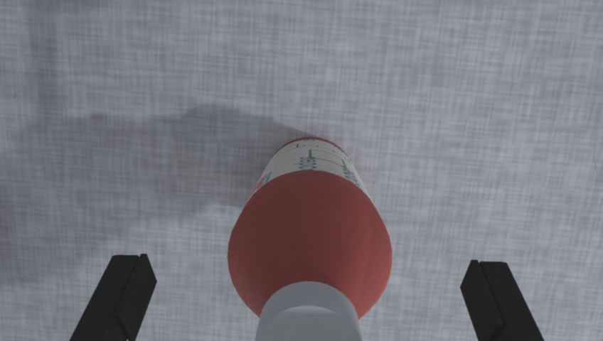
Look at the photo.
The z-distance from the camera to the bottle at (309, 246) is 13 cm.
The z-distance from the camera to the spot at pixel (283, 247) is 13 cm.
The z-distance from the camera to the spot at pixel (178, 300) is 32 cm.
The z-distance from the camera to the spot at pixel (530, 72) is 28 cm.
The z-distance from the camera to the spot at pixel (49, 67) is 28 cm.
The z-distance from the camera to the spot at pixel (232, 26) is 27 cm.
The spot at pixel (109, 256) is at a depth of 31 cm.
